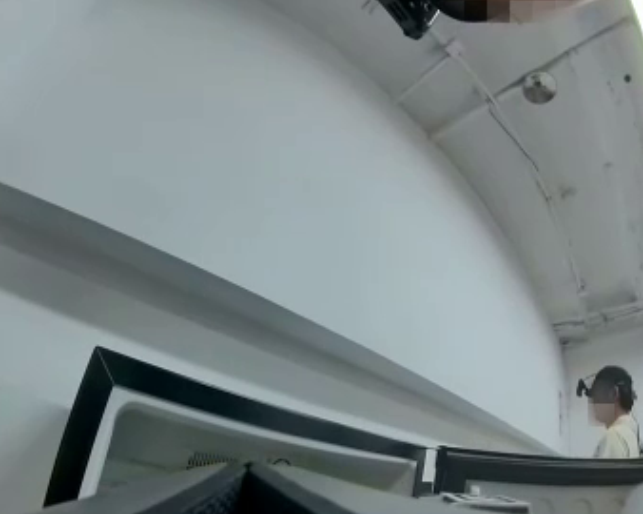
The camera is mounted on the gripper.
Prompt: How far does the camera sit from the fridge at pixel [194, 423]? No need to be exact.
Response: 18cm.

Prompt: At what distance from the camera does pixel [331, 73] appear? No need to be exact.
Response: 144cm.

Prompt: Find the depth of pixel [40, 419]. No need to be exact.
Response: 31cm.

